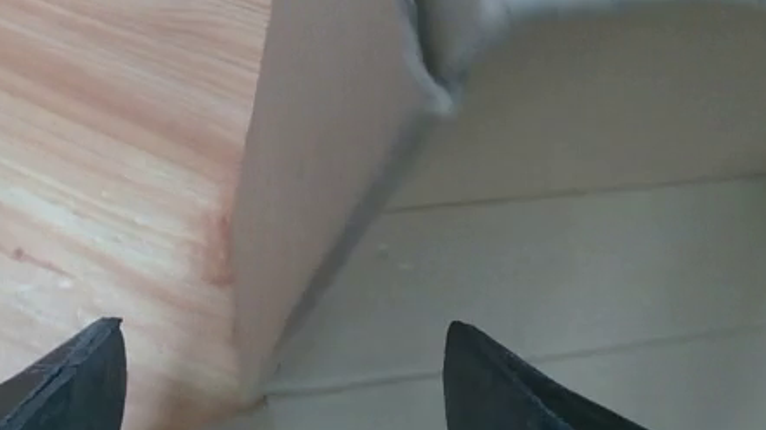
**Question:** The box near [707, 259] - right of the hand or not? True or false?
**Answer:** True

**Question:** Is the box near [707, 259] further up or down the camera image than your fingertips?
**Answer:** In the camera image, the box near [707, 259] appears further up.

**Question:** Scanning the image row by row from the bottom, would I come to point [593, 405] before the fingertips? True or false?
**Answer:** True.

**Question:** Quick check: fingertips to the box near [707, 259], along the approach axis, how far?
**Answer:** 9.6 cm along the approach axis.

